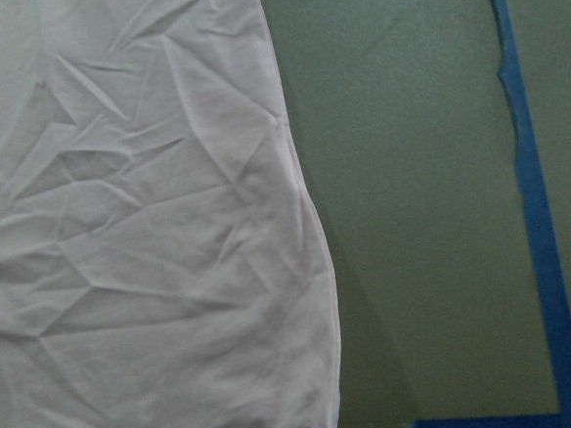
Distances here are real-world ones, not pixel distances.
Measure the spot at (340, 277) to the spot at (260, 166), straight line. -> 6.0 centimetres.
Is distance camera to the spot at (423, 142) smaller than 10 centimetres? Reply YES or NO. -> NO.
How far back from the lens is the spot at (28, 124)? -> 22.6 centimetres.
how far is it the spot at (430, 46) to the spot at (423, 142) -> 4.6 centimetres.
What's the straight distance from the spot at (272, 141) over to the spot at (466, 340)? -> 11.5 centimetres.
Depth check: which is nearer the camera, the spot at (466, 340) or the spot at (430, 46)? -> The spot at (466, 340).
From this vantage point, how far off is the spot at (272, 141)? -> 20.3 centimetres.
